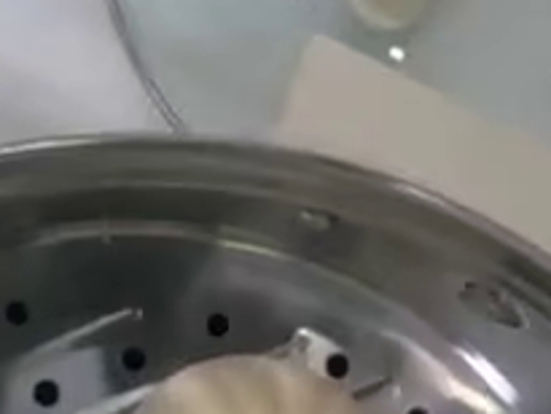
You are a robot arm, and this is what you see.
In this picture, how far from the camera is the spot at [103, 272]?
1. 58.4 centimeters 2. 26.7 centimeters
2.
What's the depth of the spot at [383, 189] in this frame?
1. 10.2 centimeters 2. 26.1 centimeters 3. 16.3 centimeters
2.
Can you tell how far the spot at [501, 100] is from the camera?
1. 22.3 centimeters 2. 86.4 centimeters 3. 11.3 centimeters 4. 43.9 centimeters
4.
